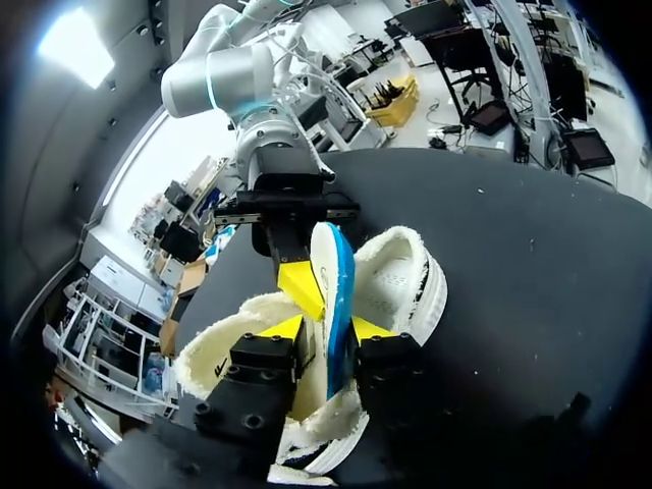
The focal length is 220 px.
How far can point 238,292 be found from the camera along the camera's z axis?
36.0cm

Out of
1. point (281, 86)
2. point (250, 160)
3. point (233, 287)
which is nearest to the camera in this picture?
point (250, 160)

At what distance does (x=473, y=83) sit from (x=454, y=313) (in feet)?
7.949

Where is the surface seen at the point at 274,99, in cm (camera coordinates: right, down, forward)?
(-8.1, -21.0, 26.8)

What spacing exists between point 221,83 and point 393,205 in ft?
0.878

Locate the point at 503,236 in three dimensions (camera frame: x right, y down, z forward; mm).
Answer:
(146, -2, 135)

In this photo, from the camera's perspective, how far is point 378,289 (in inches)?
6.67

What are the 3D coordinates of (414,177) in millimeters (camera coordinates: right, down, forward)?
(105, -75, 241)

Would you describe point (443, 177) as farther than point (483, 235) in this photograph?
Yes

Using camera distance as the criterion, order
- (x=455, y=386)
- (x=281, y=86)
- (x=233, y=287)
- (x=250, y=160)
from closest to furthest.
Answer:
(x=455, y=386)
(x=250, y=160)
(x=233, y=287)
(x=281, y=86)

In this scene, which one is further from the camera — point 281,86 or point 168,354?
point 168,354

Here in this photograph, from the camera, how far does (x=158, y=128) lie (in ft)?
9.596

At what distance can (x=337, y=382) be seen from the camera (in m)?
0.088

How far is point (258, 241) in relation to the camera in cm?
22.3

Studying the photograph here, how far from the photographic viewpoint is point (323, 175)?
210 millimetres

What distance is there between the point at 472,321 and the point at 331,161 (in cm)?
37.9

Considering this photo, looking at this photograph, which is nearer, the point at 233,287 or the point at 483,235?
the point at 483,235

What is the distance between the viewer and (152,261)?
3.291 meters

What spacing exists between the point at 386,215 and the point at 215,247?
1.265m

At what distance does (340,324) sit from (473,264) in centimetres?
12.2

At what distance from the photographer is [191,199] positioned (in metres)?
3.521

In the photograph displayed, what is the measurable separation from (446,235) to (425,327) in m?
0.093

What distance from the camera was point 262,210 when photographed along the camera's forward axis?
17.5 centimetres
